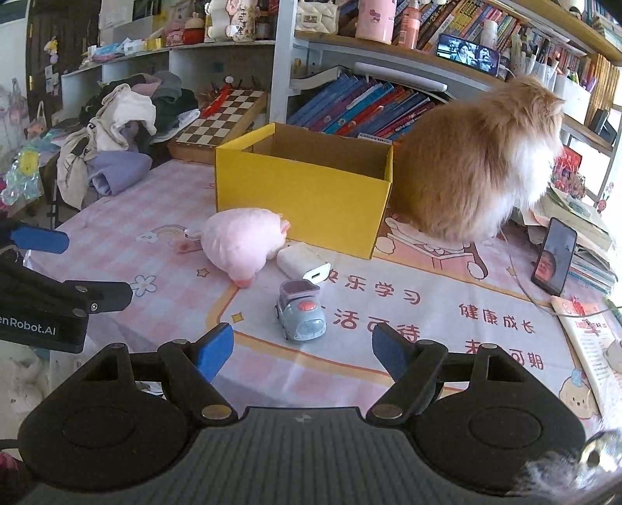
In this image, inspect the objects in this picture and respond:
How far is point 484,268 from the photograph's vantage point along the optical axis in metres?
0.412

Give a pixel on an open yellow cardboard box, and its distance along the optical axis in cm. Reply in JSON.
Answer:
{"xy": [299, 190], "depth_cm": 36.0}

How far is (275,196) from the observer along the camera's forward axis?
37.5 centimetres

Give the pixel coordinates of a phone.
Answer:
[554, 256]

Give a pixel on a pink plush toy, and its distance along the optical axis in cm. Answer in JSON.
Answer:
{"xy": [241, 240], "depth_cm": 29.8}

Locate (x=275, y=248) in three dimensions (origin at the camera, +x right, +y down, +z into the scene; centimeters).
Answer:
(-3.1, -1.2, 34.5)

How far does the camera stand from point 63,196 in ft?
1.879

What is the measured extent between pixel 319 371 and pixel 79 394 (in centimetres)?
22.5

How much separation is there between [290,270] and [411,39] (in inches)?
23.08

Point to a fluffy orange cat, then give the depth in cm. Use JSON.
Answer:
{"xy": [478, 163], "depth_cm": 39.3}

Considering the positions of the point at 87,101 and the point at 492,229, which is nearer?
the point at 492,229

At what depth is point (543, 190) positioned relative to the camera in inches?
14.51

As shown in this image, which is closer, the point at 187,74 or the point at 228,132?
the point at 228,132

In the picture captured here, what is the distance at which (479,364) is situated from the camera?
2.78 inches

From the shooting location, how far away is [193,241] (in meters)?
0.378

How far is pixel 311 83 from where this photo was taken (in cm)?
63.1

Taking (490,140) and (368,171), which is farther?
(368,171)

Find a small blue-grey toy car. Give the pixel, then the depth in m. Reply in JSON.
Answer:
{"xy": [301, 313], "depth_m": 0.258}

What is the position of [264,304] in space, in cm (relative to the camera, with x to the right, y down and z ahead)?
(-4.1, 4.9, 31.0)

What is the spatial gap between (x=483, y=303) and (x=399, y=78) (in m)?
0.490

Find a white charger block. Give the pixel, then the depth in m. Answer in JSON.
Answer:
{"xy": [301, 262], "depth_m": 0.334}

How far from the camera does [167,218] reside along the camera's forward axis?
0.425 meters

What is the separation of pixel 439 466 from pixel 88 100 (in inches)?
66.43
